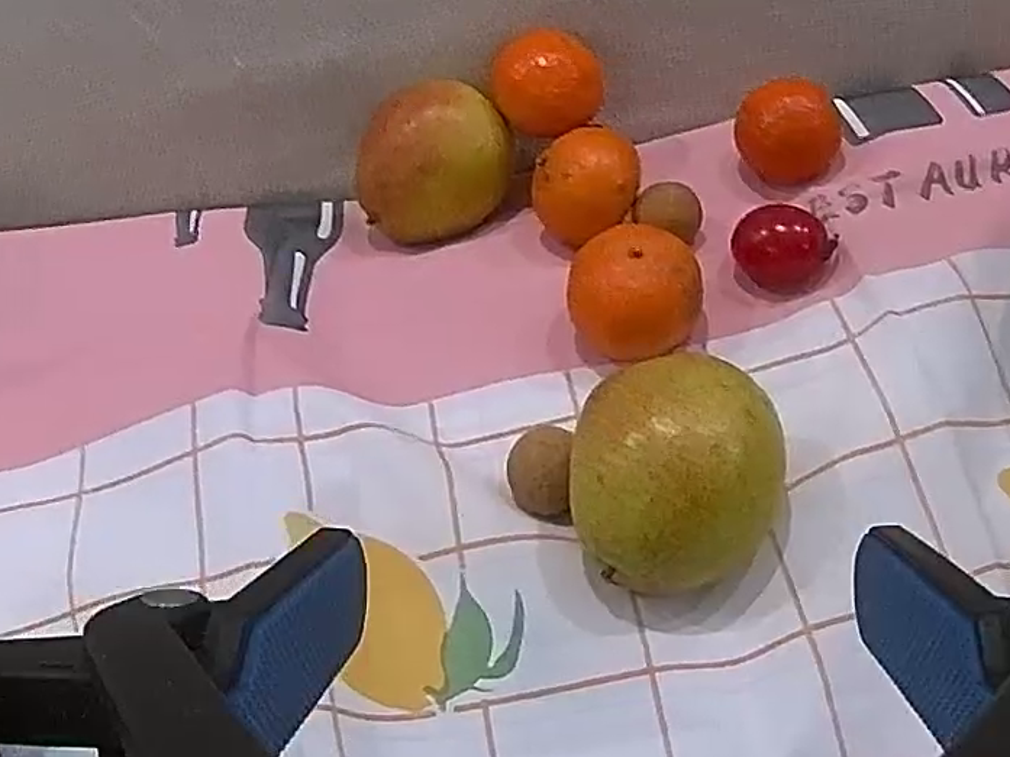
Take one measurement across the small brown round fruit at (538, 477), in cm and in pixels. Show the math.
Actual size: about 2.7 cm
Edges: (536, 515), (541, 425)
Size in pixels = sqrt((541 - 536)^2 + (515 - 425)^2) = 90 px
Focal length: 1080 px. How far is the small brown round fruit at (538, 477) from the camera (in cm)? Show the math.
Depth = focal length * actual size / size in pixels = 1080 * 2.7 / 90 = 32.4 cm
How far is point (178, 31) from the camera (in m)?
0.422
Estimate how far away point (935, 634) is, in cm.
11.1
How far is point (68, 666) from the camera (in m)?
0.087
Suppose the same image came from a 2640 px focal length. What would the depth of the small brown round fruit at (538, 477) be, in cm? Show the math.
Depth = focal length * actual size / size in pixels = 2640 * 2.7 / 90 = 79.2 cm
